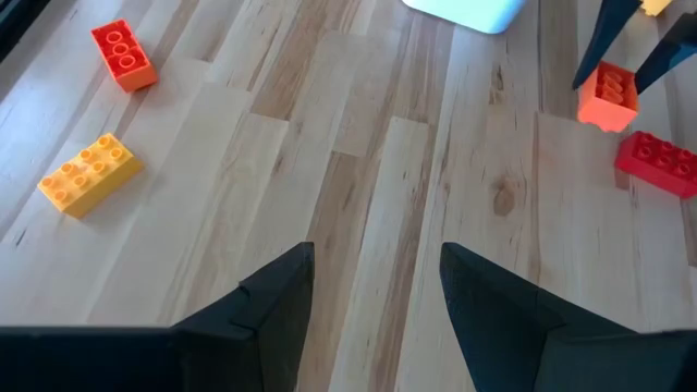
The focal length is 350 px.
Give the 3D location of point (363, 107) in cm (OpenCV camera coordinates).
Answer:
(1.1, -8.6, 33.1)

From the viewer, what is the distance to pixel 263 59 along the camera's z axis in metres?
0.347

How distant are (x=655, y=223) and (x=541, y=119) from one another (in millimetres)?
132

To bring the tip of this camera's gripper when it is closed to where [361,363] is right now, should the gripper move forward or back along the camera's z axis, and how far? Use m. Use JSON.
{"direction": "forward", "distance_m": 0.142}

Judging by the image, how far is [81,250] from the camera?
269 mm

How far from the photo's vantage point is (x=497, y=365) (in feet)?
0.246

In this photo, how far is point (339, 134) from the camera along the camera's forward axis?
0.319 meters

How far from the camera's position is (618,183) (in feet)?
1.037

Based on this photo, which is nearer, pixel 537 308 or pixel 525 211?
pixel 537 308

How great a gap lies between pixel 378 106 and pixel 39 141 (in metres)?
0.298

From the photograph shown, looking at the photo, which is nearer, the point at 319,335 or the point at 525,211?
the point at 319,335

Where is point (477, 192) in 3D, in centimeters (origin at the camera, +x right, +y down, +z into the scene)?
(10.9, -0.6, 30.5)

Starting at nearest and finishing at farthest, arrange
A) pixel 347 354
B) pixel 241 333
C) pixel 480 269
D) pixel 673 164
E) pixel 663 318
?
pixel 241 333 → pixel 480 269 → pixel 347 354 → pixel 663 318 → pixel 673 164

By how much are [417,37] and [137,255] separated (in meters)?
0.331

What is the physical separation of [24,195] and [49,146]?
4.6 cm

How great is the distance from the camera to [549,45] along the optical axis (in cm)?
37.5

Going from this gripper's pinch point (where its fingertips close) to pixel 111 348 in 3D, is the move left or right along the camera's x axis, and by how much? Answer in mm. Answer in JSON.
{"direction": "left", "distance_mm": 35}

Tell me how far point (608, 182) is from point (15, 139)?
52.2 centimetres

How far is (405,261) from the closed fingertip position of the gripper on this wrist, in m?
0.176

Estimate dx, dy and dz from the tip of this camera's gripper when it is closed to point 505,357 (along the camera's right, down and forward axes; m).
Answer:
(0.022, 0.013, -0.038)

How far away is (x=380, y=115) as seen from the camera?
12.94 inches

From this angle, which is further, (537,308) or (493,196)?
(493,196)

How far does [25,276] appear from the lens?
0.260 m

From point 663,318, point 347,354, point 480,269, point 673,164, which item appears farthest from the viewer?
point 673,164

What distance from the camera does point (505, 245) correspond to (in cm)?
28.9

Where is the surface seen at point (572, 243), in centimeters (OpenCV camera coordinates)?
(18.5, 3.7, 29.3)

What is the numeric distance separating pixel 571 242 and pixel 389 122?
0.612 feet
